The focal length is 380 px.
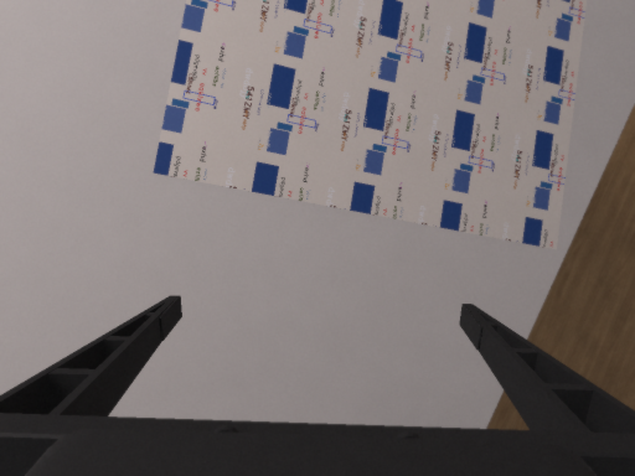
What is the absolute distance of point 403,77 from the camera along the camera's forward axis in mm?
275

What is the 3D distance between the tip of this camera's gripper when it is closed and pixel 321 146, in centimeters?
14.7

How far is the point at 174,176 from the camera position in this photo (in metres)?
0.243

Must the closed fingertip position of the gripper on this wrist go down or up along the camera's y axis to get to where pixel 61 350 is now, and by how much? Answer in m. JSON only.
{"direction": "down", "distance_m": 0.039}

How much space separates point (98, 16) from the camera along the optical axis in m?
0.238

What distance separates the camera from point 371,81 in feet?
0.886

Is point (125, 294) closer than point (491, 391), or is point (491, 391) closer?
point (125, 294)

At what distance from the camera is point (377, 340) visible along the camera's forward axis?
265 millimetres

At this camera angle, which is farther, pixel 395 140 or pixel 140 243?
pixel 395 140

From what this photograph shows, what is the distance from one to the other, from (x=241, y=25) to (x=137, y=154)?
0.361 ft

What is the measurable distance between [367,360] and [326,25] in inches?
9.22

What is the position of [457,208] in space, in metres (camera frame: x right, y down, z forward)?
(0.102, -0.021, 0.279)

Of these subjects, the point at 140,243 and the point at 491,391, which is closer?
the point at 140,243

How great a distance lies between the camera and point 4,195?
225 mm

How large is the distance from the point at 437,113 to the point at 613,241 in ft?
3.416

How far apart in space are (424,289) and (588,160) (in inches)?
6.76

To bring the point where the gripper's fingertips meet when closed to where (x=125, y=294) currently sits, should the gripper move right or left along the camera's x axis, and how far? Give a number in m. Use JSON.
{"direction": "left", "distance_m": 0.120}

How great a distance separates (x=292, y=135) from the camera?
25.8 centimetres

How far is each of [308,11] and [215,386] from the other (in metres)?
0.259

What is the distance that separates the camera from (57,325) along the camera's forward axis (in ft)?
0.749

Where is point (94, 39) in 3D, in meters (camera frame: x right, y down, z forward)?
(-0.139, -0.124, 0.237)

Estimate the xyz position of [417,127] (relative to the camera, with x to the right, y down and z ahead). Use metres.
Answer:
(0.072, -0.080, 0.275)

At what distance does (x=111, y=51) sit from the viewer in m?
0.239

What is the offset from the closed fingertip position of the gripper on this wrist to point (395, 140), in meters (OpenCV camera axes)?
(0.054, -0.097, 0.126)

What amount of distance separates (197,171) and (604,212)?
3.799 feet
